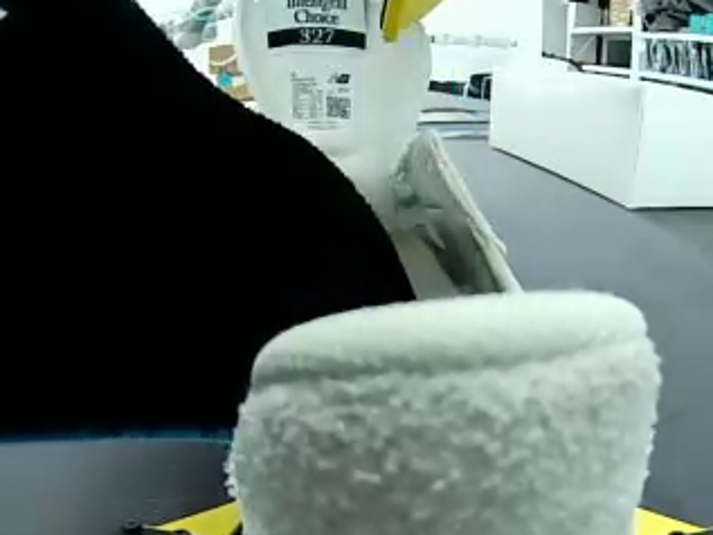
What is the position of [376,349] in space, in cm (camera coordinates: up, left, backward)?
(-0.9, -0.2, -4.9)

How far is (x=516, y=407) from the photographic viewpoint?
1.78 inches

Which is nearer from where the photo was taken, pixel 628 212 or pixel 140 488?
pixel 140 488

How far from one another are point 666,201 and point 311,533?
540 millimetres

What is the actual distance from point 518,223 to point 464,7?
14.902 feet

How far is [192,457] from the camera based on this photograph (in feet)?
0.578

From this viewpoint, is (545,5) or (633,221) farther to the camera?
(545,5)

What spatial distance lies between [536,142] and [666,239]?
0.297 m

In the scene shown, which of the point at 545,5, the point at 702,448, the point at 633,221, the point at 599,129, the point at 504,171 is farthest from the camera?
the point at 545,5

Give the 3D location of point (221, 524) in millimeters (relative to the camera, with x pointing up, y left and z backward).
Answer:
(-52, 30, -85)

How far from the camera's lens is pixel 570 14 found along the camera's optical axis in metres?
4.165

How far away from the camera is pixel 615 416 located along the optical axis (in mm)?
46

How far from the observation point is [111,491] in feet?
0.523

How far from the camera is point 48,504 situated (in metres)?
0.151

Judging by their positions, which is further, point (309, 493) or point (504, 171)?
point (504, 171)

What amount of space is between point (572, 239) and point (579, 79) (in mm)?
254

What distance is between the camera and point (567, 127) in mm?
537

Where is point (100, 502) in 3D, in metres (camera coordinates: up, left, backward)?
(-0.088, 0.108, -0.154)

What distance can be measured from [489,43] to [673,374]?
4265mm

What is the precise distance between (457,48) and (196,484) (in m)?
4.277

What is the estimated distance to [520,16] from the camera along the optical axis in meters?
4.188

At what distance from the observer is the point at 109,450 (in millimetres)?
181

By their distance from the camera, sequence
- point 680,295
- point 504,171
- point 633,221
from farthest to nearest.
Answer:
point 504,171 > point 633,221 > point 680,295
